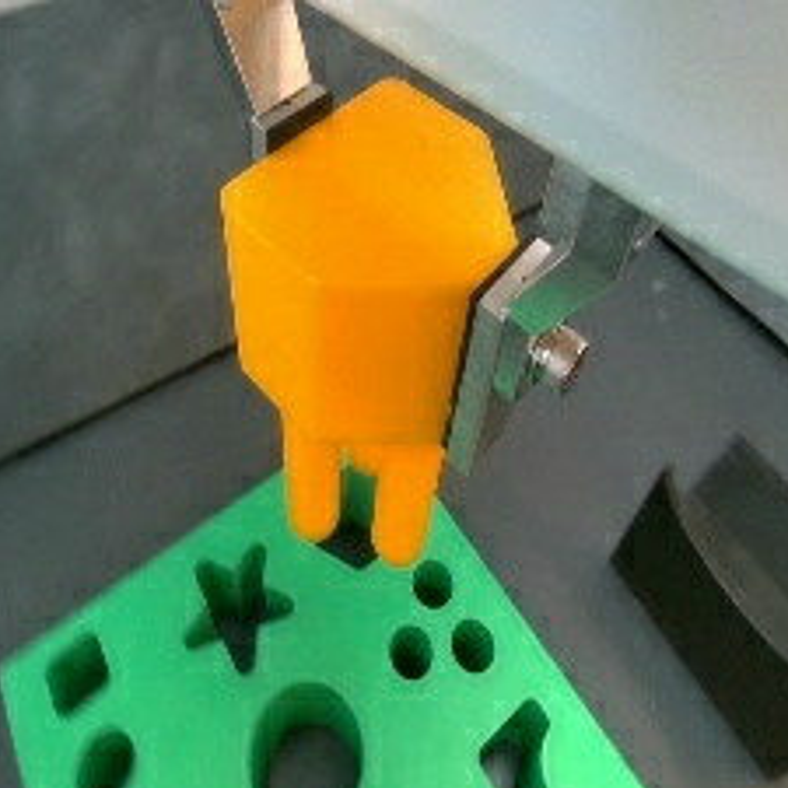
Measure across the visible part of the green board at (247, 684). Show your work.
Actual size ≈ 27.5 cm
Edges: (5, 684), (565, 684)
Size in the image = 565 - 5 = 560 px
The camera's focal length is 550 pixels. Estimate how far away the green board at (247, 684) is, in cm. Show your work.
Depth = focal length · actual size / size in the image = 550 · 27.5 / 560 = 27.0 cm
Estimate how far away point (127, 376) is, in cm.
41.1
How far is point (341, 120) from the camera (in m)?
0.14
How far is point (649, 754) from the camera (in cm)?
30.1
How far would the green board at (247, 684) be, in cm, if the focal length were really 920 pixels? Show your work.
Depth = focal length · actual size / size in the image = 920 · 27.5 / 560 = 45.2 cm
